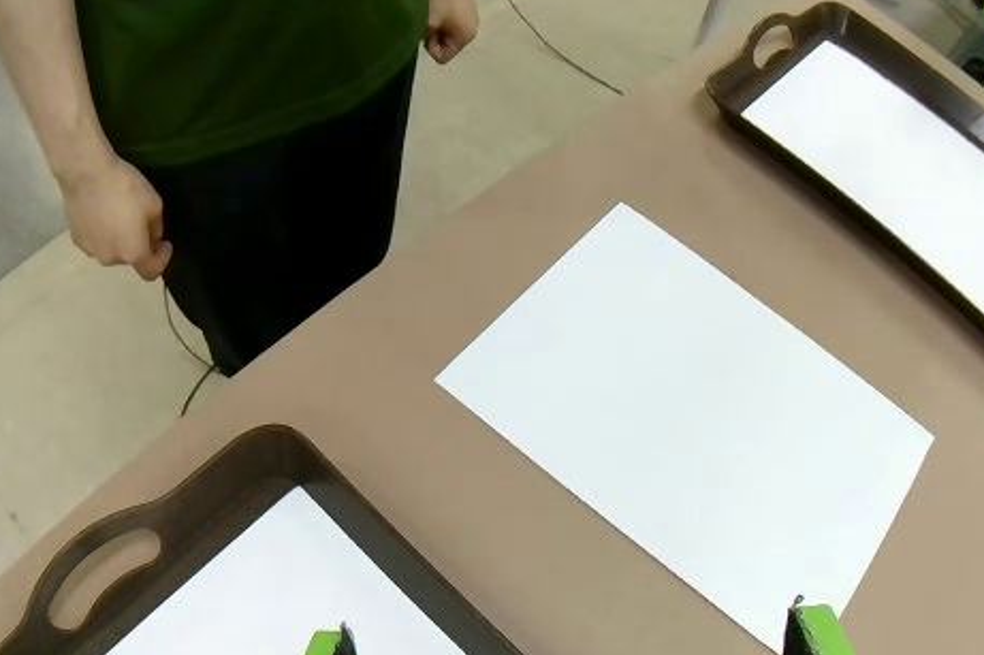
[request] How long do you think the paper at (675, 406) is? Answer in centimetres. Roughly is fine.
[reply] About 30 centimetres
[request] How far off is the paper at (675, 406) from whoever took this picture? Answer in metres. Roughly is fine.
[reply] About 0.50 metres
